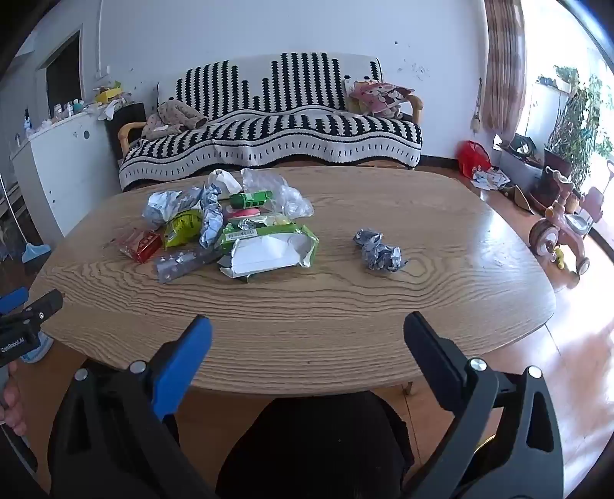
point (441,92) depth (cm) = 144
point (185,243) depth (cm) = 35
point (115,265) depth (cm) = 32
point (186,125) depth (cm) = 107
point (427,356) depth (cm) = 8
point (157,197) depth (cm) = 37
